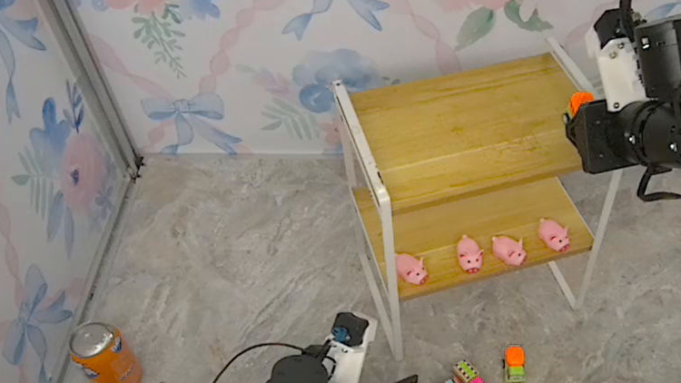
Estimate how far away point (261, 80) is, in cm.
113.5
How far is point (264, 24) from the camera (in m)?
1.053
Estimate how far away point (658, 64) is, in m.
0.537
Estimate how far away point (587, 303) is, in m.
1.026
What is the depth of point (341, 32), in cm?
105.9
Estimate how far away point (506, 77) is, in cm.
85.8
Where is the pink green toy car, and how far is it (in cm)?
(467, 376), 92.6 cm
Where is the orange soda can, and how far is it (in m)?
(101, 349), 0.862 m
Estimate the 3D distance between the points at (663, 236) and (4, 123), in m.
0.992
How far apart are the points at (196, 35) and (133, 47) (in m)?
0.107
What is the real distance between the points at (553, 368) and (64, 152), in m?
0.816
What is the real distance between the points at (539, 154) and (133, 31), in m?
0.685
